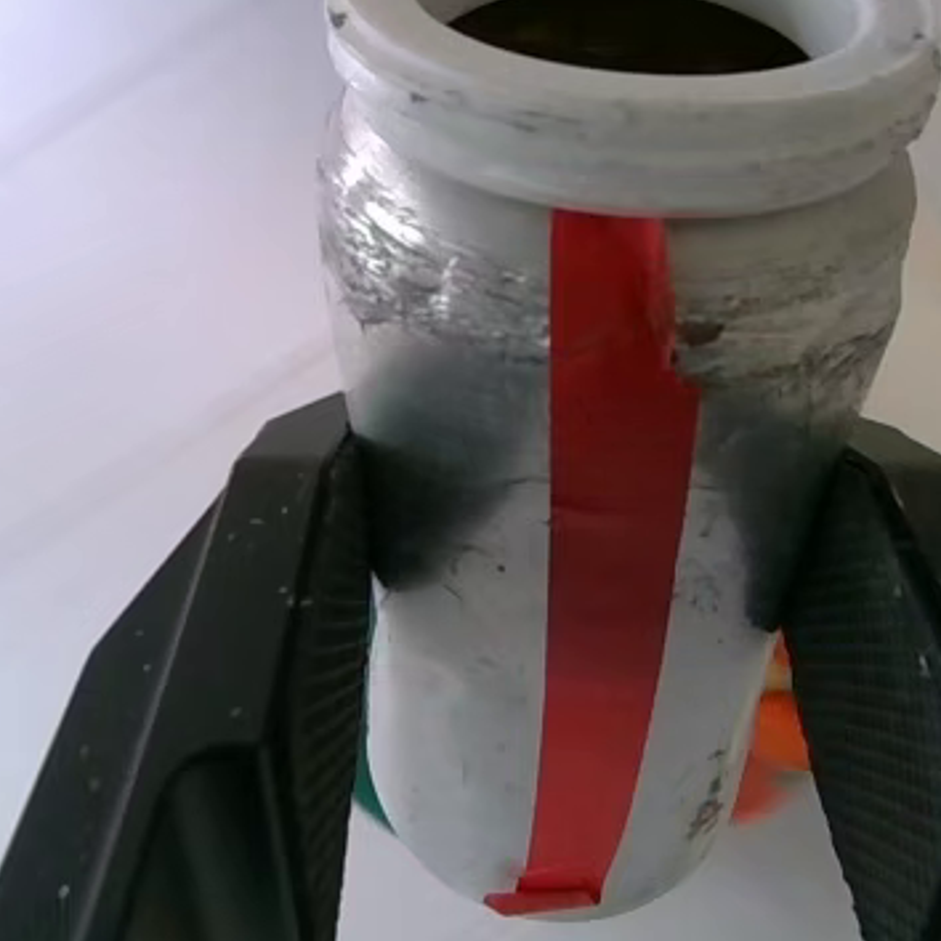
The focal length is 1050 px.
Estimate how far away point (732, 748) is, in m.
0.10
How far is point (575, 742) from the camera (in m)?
0.09
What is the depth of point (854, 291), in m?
0.07
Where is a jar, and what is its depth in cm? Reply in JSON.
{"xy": [631, 107], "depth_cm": 5.8}
